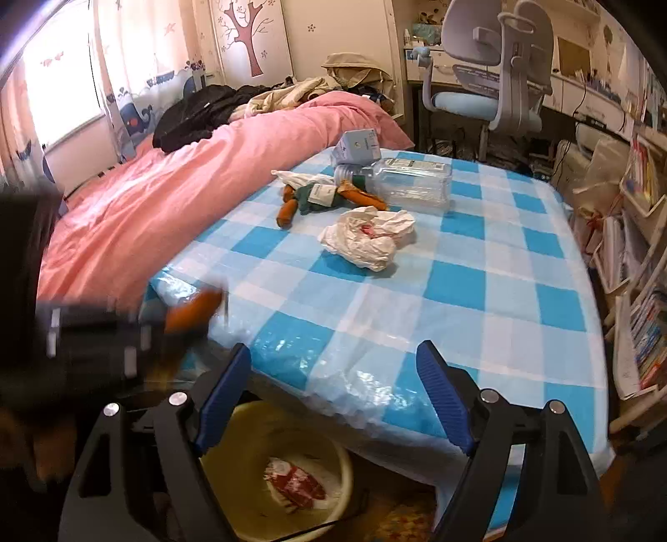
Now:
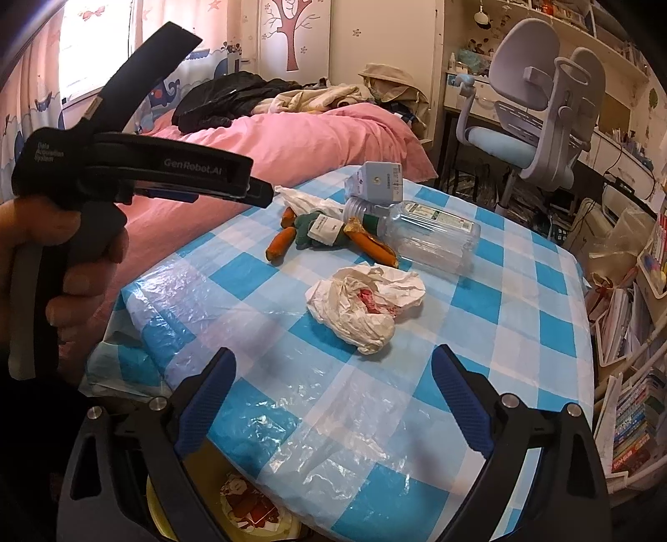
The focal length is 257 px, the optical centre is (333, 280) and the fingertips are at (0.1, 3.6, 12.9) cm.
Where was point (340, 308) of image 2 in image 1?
[348, 240]
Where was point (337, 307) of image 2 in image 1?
[345, 241]
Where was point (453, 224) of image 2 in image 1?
[427, 167]
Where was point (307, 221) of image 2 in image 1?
[305, 191]
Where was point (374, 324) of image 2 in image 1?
[378, 244]
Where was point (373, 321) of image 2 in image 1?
[376, 242]
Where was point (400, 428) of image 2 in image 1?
[420, 322]
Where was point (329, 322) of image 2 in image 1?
[342, 252]
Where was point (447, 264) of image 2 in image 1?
[431, 202]
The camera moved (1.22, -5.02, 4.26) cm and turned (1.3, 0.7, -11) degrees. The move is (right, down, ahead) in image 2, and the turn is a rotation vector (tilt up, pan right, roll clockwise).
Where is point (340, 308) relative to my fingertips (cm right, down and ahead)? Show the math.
Same point in image 1: (348, 240)
Lens distortion: small
Without the rotation = (348, 240) rotated by (-1.3, -0.7, 11) degrees = (352, 249)
Parallax in y = 249 - 308 = -59 px
Pixels from centre = 249 - 280 = -31 px
Depth = (focal length * move down - pixels from centre * move ahead) / parallax = (257 * (-5.02) - (-31) * 4.26) / (-59) = (-1290.14 - (-132.06)) / (-59) = -1158.08 / (-59) = 19.6 cm
Right of the camera = (x - centre x) * depth / focal length = (340 - 333) * 19.6 / 257 = 0.5 cm
Down from the camera = (y - centre y) * depth / focal length = (308 - 280) * 19.6 / 257 = 2.1 cm
Offset = (right, down, depth) - fingertips = (0.5, 2.1, 19.6) - (0.1, 3.6, 12.9) = (0.4, -1.5, 6.7) cm
If I closed now, would that point be between the fingertips? no
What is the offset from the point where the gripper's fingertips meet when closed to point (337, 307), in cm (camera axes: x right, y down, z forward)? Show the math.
Same point in image 1: (345, 241)
Lens distortion: small
Without the rotation = (345, 241) rotated by (-1.3, -0.7, 11) degrees = (348, 250)
Parallax in y = 250 - 307 = -57 px
Pixels from centre = 250 - 280 = -30 px
Depth = (focal length * move down - pixels from centre * move ahead) / parallax = (257 * (-5.02) - (-30) * 4.26) / (-57) = (-1290.14 - (-127.8)) / (-57) = -1162.34 / (-57) = 20.4 cm
Right of the camera = (x - centre x) * depth / focal length = (337 - 333) * 20.4 / 257 = 0.3 cm
Down from the camera = (y - centre y) * depth / focal length = (307 - 280) * 20.4 / 257 = 2.1 cm
Offset = (right, down, depth) - fingertips = (0.3, 2.1, 20.4) - (0.1, 3.6, 12.9) = (0.2, -1.5, 7.5) cm
If I closed now, would that point be between the fingertips? no
